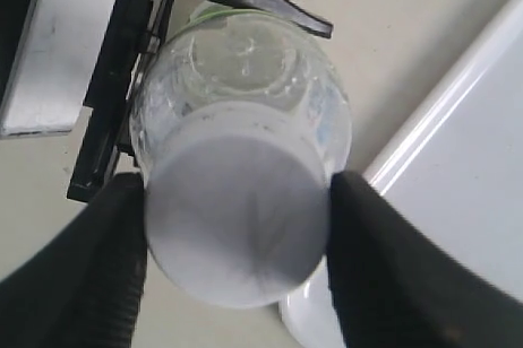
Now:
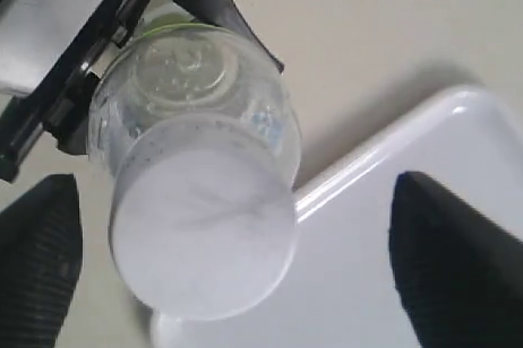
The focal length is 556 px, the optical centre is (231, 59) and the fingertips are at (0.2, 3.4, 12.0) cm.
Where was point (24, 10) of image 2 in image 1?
[37, 58]
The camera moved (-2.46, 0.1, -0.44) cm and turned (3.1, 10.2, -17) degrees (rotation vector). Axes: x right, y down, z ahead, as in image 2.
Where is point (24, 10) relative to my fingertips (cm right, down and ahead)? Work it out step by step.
Match in image 1: (37, 58)
Lens distortion: small
With the camera's turn undone = (37, 58) rotated by (-3.1, -10.2, 17) degrees = (-76, 12)
Parallax in x = -76 − 24 = -100 px
Pixels from centre = -76 − 231 = -307 px
Depth = (focal length × move right − pixels from centre × move ahead) ÷ parallax = (556 × (-2.46) − (-307) × (-0.44)) ÷ (-100) = (-1367.76 − 135.08) ÷ (-100) = -1502.84 ÷ (-100) = 15.0 cm
Right of the camera = (x − centre x) × depth ÷ focal length = (24 − 231) × 15.0 ÷ 556 = -5.6 cm
Down from the camera = (y − centre y) × depth ÷ focal length = (10 − 59) × 15.0 ÷ 556 = -1.3 cm
Offset = (right, down, depth) − fingertips = (-5.6, -1.3, 15.0) − (0.2, 3.4, 12.0) = (-5.8, -4.7, 3.0) cm
If I closed now, would that point be between the fingertips? no
